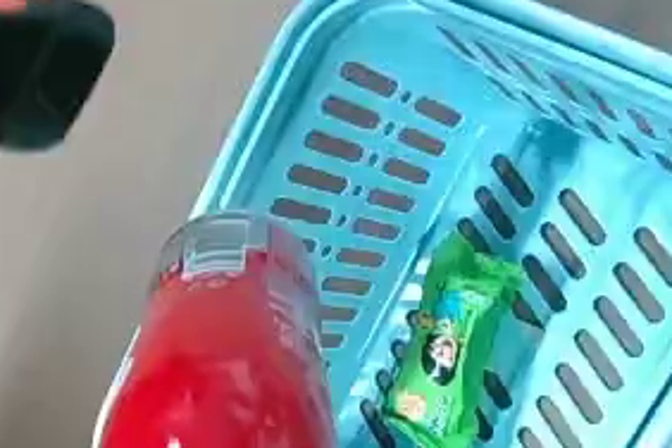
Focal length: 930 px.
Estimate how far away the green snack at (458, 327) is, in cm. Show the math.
True span ≈ 11.7 cm
Endpoints: (421, 446), (482, 253)
Span in the image = sqrt((482 - 421)^2 + (446 - 253)^2) = 202 px
Depth = focal length * true span / span in the image = 930 * 11.7 / 202 = 53.9 cm
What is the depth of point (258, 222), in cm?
26.6
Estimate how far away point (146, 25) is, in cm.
73.0
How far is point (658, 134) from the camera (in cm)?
39.2
